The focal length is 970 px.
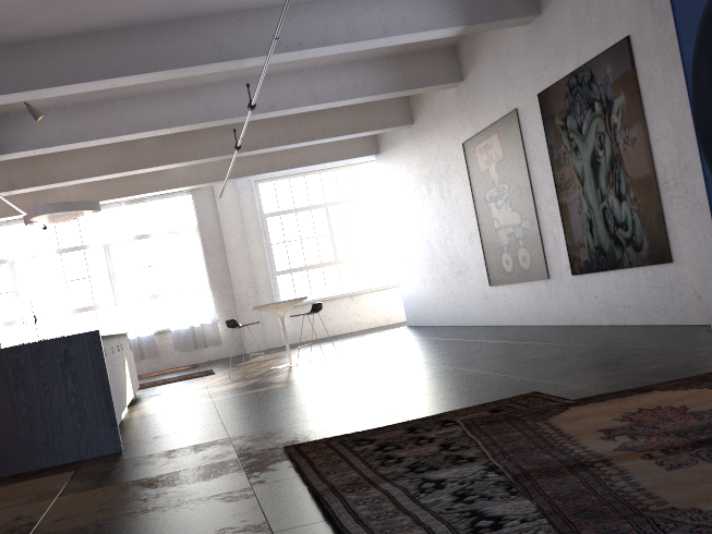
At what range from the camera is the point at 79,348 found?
737cm

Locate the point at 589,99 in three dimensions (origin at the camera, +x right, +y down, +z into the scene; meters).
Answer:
(2.37, -1.70, 9.93)

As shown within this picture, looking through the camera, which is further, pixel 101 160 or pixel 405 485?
pixel 101 160

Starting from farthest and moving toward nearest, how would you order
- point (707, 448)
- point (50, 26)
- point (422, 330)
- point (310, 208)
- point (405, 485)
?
point (310, 208)
point (422, 330)
point (50, 26)
point (405, 485)
point (707, 448)

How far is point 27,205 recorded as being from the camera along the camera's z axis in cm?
1794

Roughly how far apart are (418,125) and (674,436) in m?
12.5

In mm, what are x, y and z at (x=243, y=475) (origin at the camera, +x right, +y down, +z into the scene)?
(-611, 1136, 5206)

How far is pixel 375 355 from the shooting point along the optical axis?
1262 cm

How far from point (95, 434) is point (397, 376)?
3.03 meters

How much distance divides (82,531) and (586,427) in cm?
243

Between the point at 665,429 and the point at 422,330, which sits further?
the point at 422,330

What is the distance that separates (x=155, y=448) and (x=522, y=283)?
6.77m

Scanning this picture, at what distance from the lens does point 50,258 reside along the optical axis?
67.5 ft

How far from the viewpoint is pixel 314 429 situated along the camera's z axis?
6514 millimetres

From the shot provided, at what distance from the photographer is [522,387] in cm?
666

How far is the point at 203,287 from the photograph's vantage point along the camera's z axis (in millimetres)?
21060

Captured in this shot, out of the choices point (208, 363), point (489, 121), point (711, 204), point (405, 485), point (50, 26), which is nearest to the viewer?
point (405, 485)

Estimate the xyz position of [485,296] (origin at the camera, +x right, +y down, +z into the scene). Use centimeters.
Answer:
(192, 45, 1433)

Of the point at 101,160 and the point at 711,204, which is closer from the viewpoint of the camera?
the point at 711,204

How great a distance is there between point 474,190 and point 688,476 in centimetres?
1081

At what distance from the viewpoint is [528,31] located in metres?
11.1

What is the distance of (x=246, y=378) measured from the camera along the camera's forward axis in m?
13.0

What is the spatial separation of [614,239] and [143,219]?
13.4m
